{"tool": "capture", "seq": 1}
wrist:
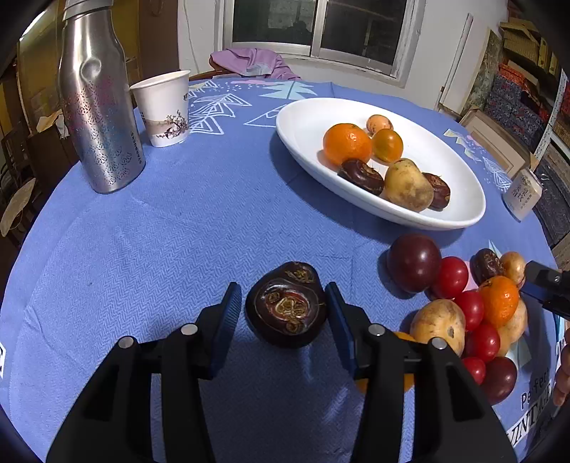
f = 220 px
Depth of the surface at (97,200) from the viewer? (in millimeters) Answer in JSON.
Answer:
{"result_mm": 161}
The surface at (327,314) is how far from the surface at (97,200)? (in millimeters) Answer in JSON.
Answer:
{"result_mm": 229}
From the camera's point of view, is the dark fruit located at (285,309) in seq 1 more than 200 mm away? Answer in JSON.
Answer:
{"result": false}
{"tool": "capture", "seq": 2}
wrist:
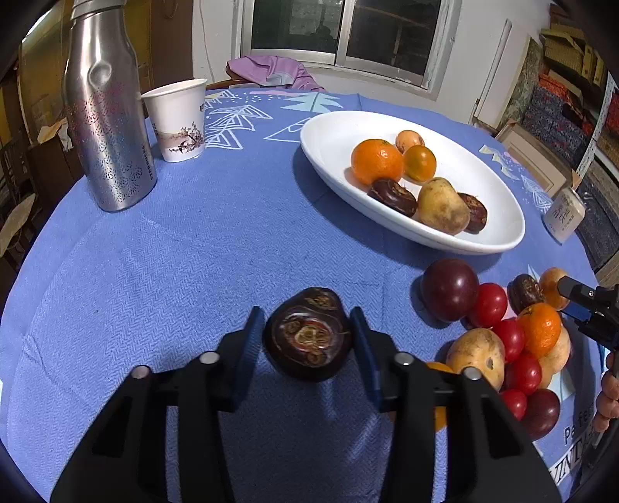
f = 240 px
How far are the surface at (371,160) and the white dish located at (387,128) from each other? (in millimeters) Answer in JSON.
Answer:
{"result_mm": 156}
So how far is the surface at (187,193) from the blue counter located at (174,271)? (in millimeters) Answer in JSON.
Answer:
{"result_mm": 84}
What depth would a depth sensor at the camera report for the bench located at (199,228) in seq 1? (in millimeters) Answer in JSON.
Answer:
{"result_mm": 151}
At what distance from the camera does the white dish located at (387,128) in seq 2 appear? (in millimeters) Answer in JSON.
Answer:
{"result_mm": 280}
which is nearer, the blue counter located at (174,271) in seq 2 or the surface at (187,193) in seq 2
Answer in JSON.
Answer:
{"result": "blue counter located at (174,271) in seq 2"}
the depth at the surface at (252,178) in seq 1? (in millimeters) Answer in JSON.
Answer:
{"result_mm": 189}
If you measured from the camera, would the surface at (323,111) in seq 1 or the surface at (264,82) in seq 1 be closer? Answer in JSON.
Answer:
{"result": "surface at (323,111) in seq 1"}
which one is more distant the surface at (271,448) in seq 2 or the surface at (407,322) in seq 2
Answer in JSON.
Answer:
{"result": "surface at (407,322) in seq 2"}
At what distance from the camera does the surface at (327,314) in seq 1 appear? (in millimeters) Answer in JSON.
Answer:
{"result_mm": 105}
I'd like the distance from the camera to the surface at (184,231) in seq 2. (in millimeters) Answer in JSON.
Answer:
{"result_mm": 159}
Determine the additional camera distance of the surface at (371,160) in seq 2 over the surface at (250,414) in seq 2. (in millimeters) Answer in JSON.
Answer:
{"result_mm": 81}
